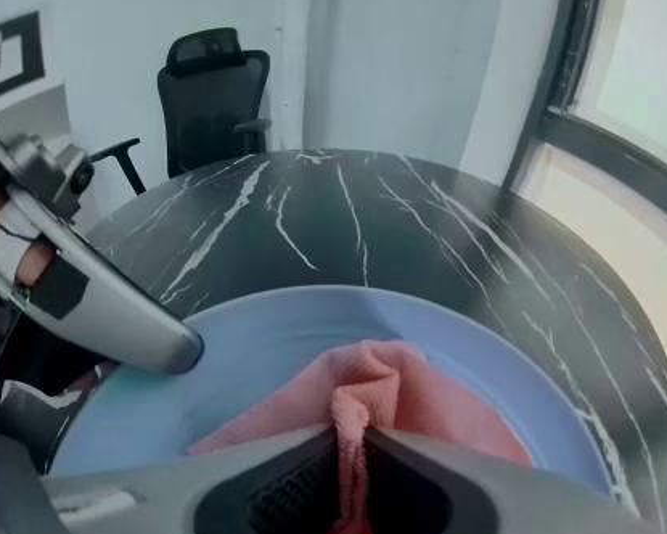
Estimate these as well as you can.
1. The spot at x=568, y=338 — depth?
15.1 cm
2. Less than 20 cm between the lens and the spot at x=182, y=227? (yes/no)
no
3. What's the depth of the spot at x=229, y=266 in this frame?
20.9 cm
